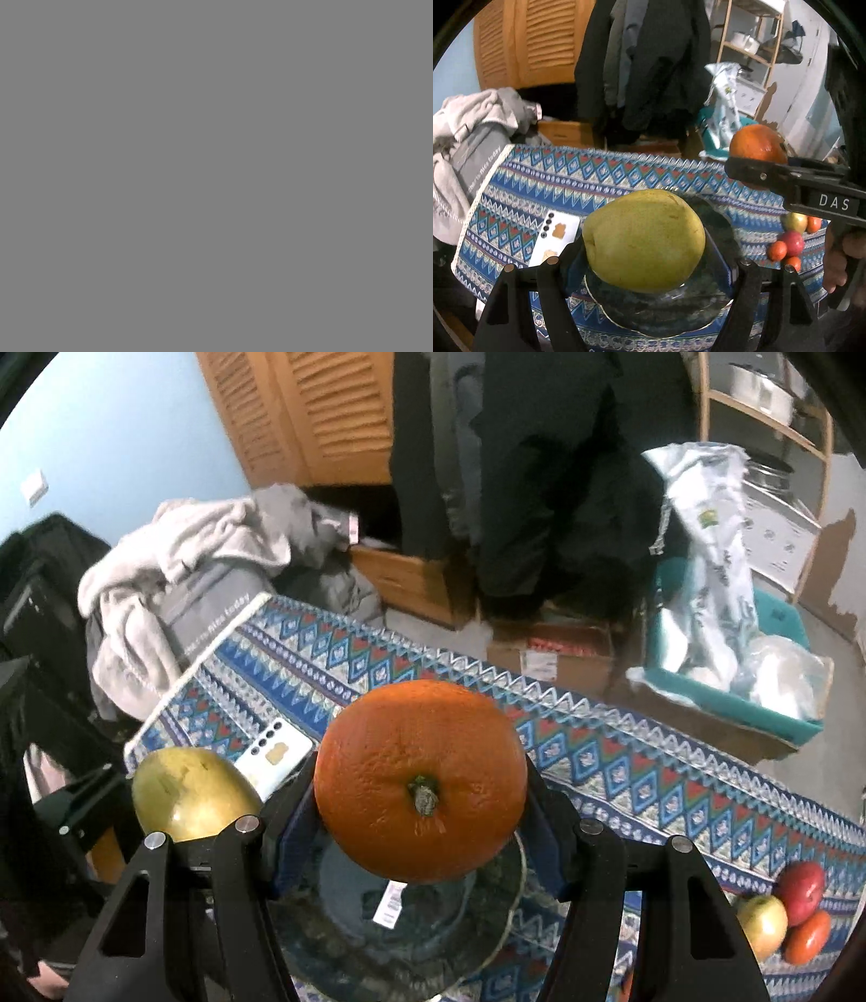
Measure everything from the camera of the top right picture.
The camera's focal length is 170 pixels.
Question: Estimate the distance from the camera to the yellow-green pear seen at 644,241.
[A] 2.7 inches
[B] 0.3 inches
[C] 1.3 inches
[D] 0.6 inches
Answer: A

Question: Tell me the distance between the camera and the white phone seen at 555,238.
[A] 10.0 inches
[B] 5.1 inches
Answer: A

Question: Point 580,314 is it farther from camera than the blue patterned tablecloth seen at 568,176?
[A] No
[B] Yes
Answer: A

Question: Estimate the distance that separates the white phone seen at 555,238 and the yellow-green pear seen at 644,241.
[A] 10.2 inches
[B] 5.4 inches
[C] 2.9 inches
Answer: A

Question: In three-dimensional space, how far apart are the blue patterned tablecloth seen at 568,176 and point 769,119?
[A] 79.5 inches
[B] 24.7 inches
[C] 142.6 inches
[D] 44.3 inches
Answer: A

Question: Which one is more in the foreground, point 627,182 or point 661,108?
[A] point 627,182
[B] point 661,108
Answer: A

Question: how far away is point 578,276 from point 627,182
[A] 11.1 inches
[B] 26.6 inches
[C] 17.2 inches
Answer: A

